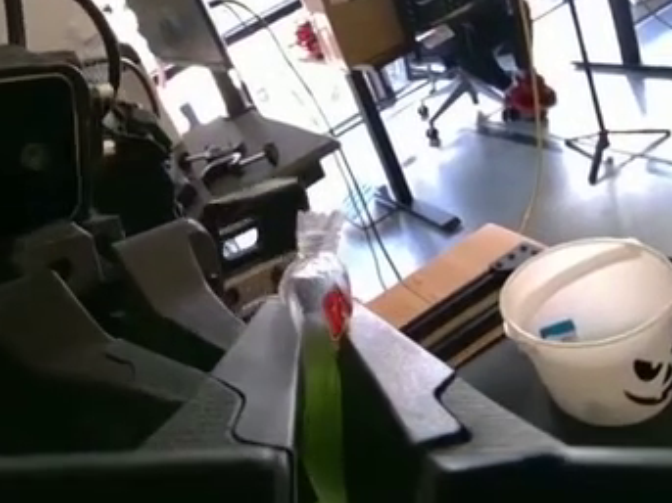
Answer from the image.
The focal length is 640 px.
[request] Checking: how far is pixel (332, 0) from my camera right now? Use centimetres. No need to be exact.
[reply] Depth: 226 cm.
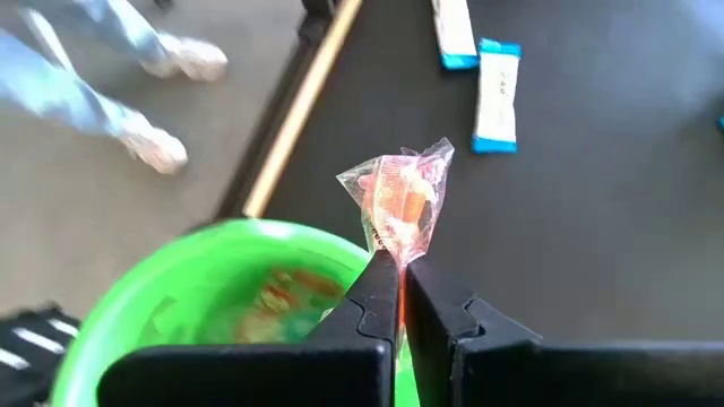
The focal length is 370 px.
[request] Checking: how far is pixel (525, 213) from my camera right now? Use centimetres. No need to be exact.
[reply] Depth: 30 cm.
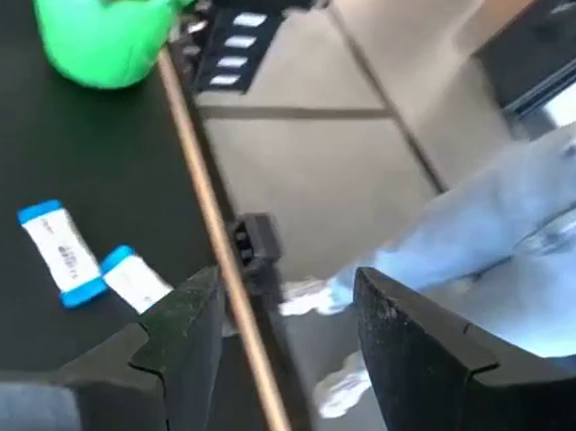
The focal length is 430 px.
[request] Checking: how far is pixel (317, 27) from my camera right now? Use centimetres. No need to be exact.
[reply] Depth: 240 cm.
